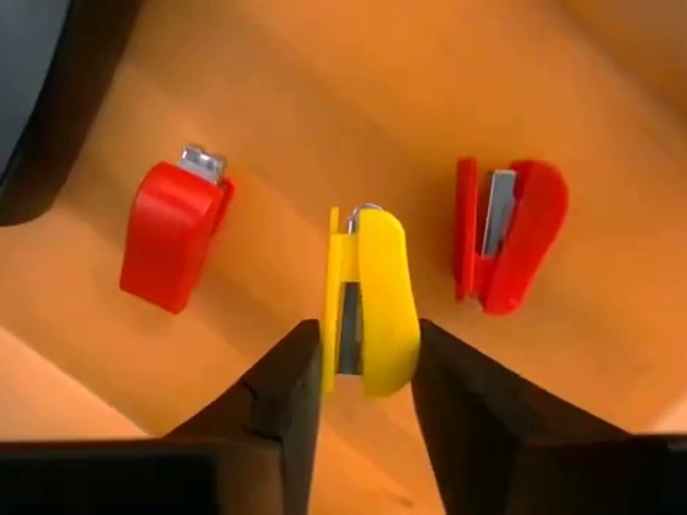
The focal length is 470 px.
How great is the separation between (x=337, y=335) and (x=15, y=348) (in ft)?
0.370

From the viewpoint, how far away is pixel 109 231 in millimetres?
132

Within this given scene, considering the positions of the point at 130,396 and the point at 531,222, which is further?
the point at 130,396

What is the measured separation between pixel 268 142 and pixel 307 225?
0.025 meters

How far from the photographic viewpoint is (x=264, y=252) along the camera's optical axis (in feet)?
0.435

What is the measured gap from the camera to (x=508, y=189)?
0.120 metres

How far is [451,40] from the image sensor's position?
119 millimetres

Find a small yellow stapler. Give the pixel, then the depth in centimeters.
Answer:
(371, 293), 9.6 centimeters

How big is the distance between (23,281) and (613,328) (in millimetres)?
175

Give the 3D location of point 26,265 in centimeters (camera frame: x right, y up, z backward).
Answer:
(-9.5, -0.2, -13.5)

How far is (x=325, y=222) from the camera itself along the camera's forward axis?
0.130m

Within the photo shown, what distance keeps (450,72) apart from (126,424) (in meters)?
0.143

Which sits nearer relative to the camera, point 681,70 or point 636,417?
point 681,70

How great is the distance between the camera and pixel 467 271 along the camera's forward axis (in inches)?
4.84

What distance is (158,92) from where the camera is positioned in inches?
4.85

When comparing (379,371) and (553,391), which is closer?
(379,371)

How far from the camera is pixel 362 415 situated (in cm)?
14.3

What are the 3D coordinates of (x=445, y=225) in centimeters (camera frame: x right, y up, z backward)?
(2.8, 0.9, -13.0)
